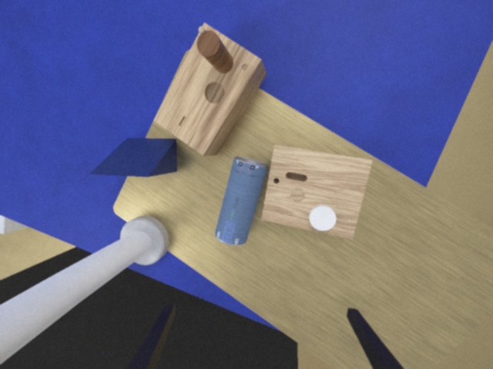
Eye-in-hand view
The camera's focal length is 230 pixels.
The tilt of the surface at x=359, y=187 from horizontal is 0°.
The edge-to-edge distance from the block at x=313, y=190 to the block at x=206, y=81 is 72 mm.
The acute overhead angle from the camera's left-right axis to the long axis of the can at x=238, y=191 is 75°.
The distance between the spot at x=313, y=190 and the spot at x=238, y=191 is 106 mm.
